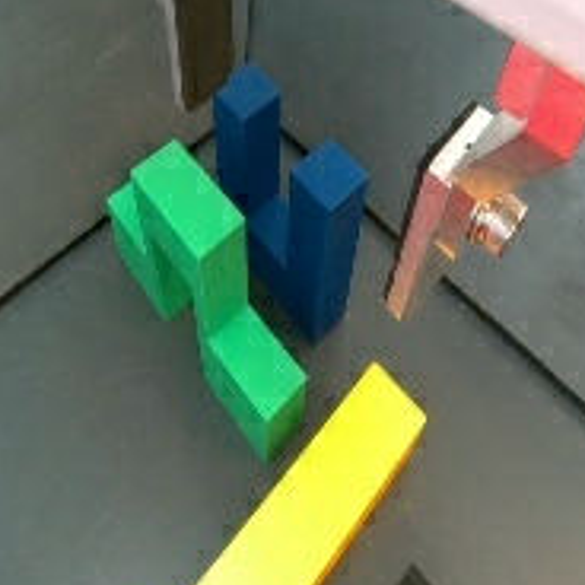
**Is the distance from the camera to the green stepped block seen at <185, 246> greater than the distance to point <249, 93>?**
no

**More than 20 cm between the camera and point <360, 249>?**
yes

